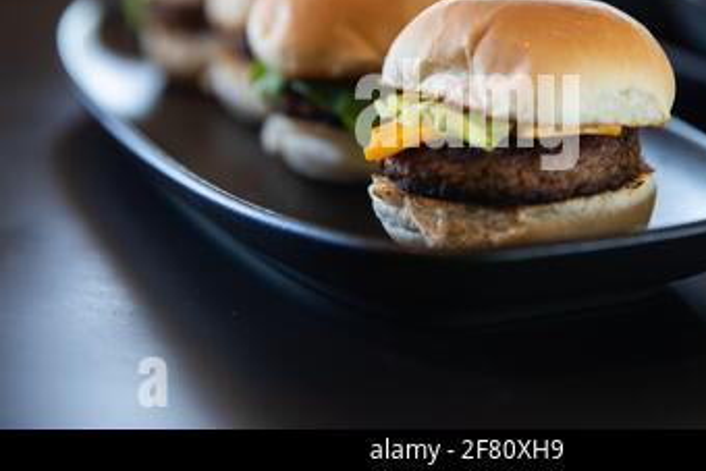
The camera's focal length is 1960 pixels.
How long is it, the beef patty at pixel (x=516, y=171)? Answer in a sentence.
The estimate for the length of the beef patty at pixel (x=516, y=171) is 6.7 cm.
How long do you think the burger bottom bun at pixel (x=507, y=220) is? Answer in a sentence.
At its longest, the burger bottom bun at pixel (x=507, y=220) measures roughly 6.9 cm.
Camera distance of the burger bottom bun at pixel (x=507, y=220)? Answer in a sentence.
The scene depth at the burger bottom bun at pixel (x=507, y=220) is 49.3 cm.
